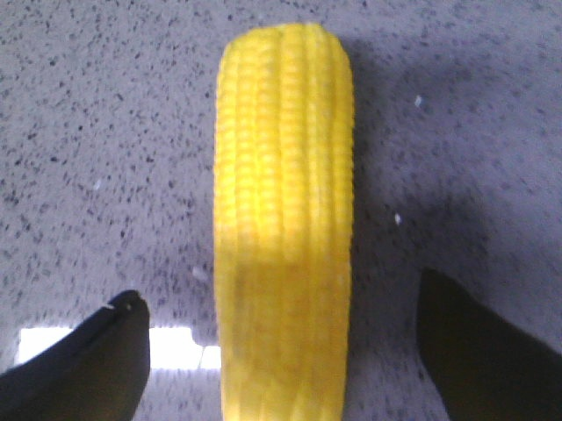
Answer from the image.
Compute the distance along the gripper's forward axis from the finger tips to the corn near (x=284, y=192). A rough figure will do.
3 cm

